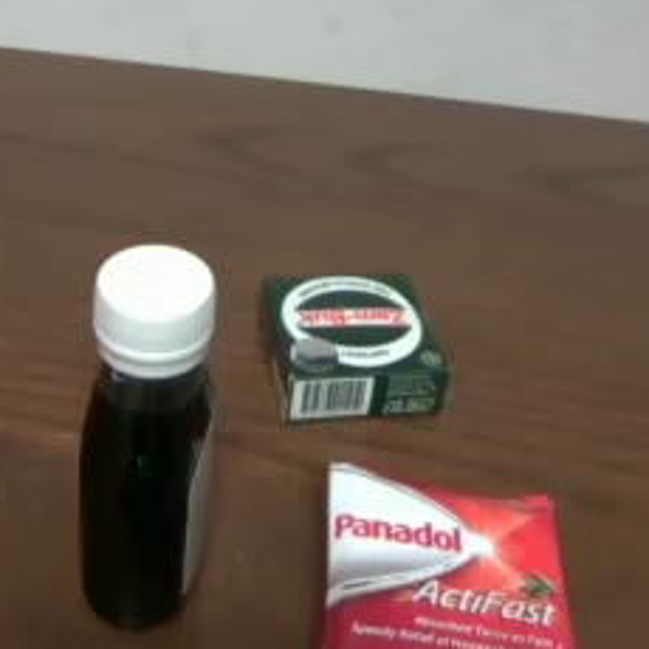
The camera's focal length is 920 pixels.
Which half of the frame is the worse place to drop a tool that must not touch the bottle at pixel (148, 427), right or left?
left
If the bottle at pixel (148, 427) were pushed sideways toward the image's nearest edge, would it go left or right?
left
